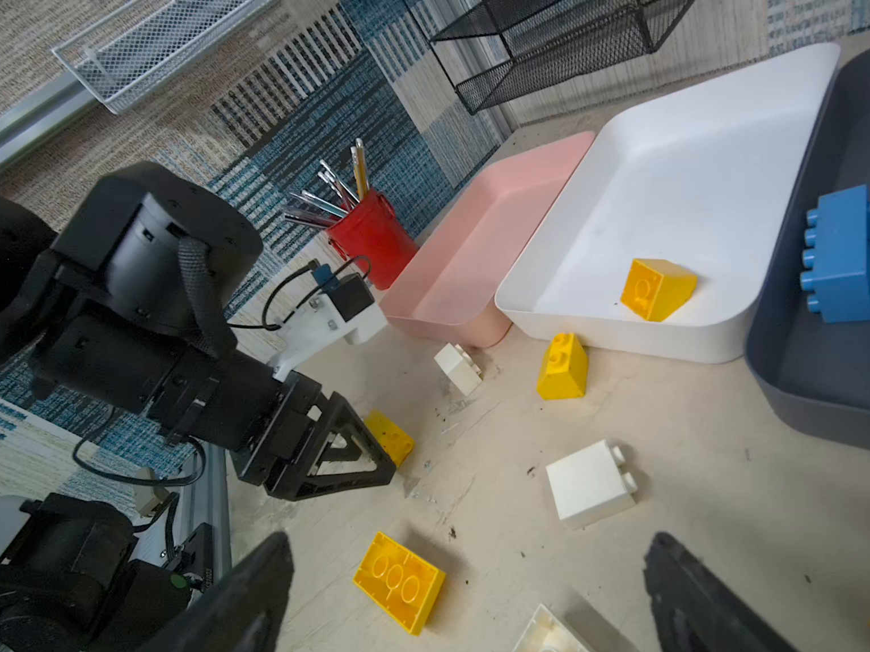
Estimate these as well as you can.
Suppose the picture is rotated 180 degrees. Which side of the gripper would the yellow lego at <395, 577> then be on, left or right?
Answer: right
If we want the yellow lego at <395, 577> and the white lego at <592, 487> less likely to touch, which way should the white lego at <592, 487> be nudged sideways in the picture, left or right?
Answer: right
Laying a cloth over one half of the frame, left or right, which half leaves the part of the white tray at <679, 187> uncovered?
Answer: left
